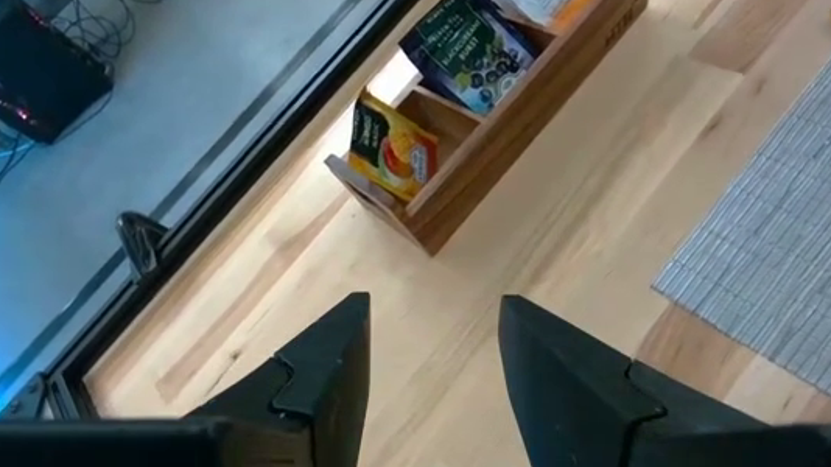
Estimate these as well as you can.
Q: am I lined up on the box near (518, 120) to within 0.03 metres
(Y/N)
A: N.
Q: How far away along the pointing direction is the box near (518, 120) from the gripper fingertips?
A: 9 inches along the approach axis.
